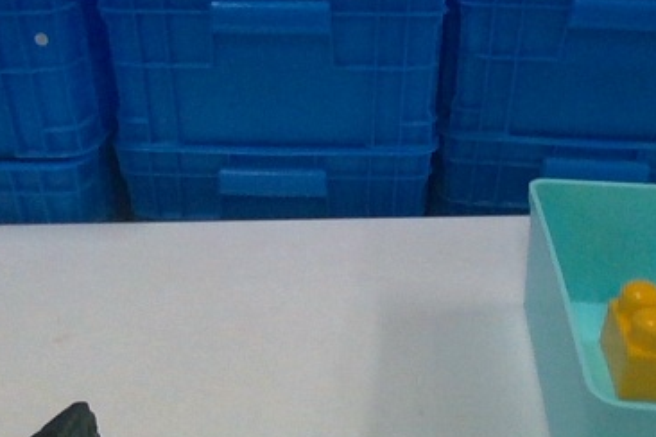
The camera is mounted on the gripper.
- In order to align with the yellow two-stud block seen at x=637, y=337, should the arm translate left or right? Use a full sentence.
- In this image, the yellow two-stud block seen at x=637, y=337 sits on the gripper's right.
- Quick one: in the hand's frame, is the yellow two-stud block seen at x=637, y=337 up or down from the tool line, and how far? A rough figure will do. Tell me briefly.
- It's 0.21 meters down.
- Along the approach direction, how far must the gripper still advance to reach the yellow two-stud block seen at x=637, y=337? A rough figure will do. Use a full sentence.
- The forward distance from the fingertips along the tool axis to the yellow two-stud block seen at x=637, y=337 is 0.29 meters.
